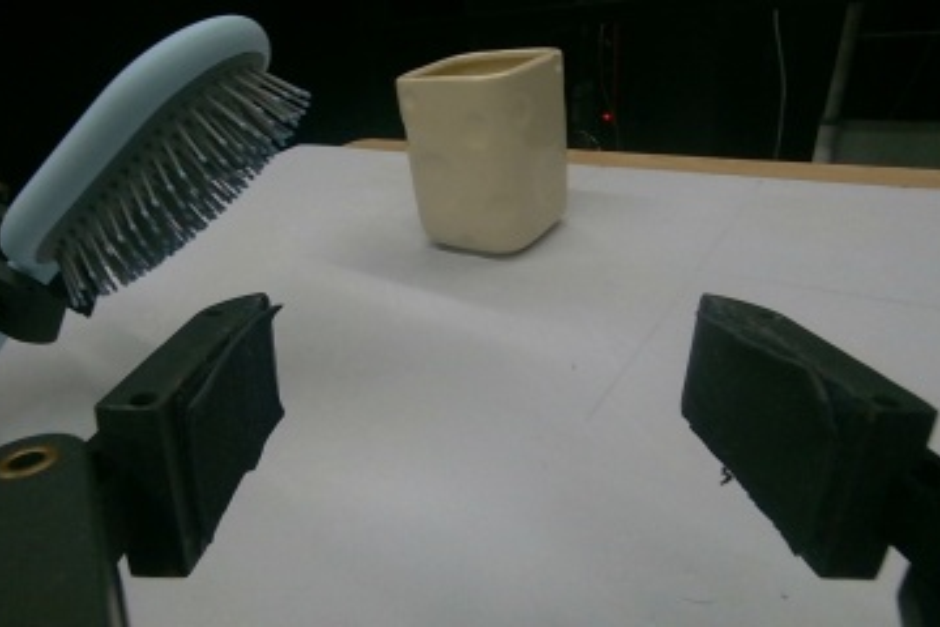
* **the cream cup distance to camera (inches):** 12.3
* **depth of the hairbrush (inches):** 6.8
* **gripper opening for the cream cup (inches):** 3.8
